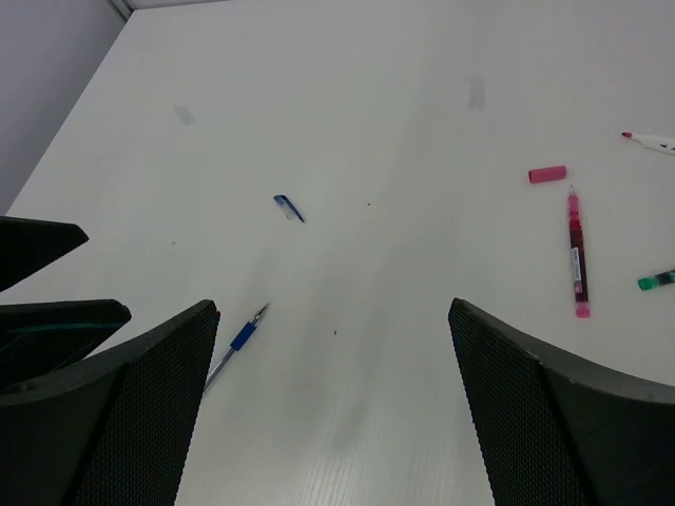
Query: On the horizontal interval spanning the centers of the green pen seen at (x=664, y=278) and the short pink-red cap seen at (x=556, y=173), which end, left or right, is the green pen seen at (x=664, y=278) at?
Result: Right
Query: For a grab at the centre of this view, which way would the grab be too far relative to the red pen seen at (x=573, y=200), left or right?
Result: Left
Query: If the image were flipped vertically, which would be further left, the green pen seen at (x=664, y=278) or the short pink-red cap seen at (x=556, y=173)?
Result: The short pink-red cap
Query: If objects were handed over in order from the top of the image to the bottom, which of the green pen seen at (x=664, y=278) or the short pink-red cap seen at (x=556, y=173) would be handed over first?
Result: The short pink-red cap
